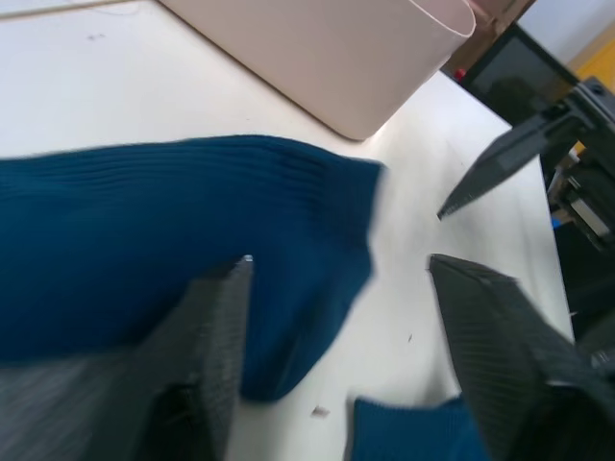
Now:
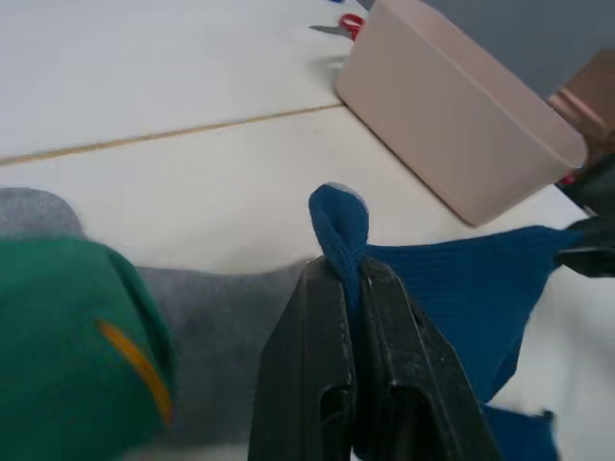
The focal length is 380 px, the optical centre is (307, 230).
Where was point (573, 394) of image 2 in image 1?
hidden
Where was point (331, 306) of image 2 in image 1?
on the gripper
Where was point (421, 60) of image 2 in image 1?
out of view
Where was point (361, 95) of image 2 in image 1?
out of view
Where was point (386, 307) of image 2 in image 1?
on the gripper
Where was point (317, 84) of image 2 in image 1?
out of view
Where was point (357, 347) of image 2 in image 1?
on the gripper
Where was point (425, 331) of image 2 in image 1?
on the gripper
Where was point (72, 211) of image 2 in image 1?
out of view
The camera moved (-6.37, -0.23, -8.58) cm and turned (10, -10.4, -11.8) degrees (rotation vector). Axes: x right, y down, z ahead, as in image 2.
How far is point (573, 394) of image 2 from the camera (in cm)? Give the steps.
Same point in image 1: hidden, so can't triangulate
Depth: about 28.9 cm
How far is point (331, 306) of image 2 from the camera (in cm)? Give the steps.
Same point in image 1: it moves with the camera, so can't triangulate
Depth: about 6.7 cm
